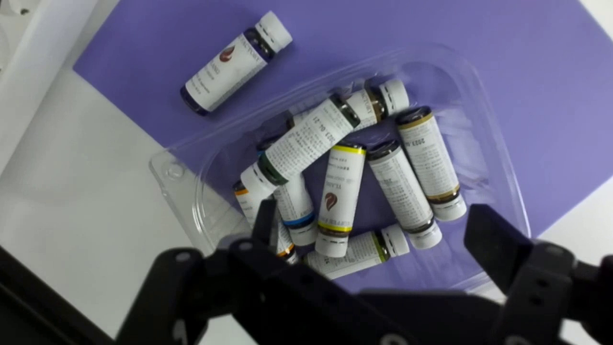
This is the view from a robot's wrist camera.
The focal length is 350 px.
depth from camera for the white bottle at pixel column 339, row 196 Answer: It's about 23 cm away.
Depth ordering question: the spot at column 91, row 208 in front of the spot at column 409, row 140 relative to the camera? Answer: No
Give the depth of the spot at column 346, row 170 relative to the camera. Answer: It's roughly 23 cm from the lens.
